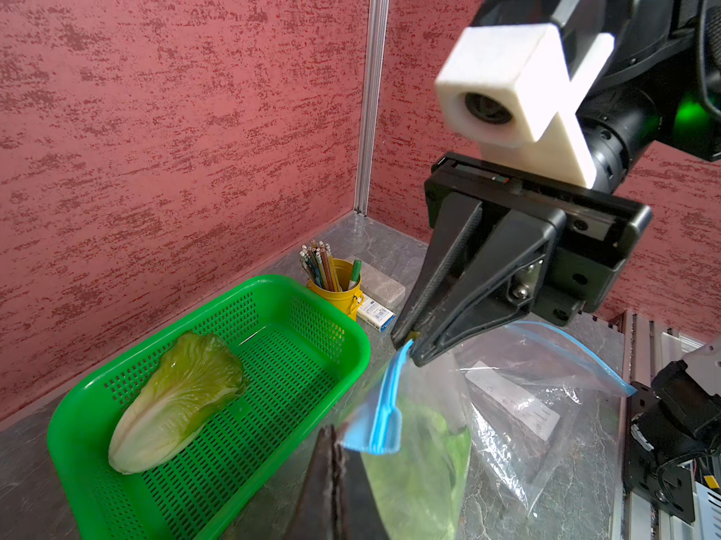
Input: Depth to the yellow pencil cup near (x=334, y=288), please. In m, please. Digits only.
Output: 0.540
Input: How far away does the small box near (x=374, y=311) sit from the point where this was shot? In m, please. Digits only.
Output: 0.635
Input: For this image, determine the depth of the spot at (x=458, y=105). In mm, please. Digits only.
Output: 114
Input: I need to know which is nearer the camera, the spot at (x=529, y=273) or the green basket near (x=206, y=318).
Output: spot at (x=529, y=273)
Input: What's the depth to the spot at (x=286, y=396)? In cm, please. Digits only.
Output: 48.5
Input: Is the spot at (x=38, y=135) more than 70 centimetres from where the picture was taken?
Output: no
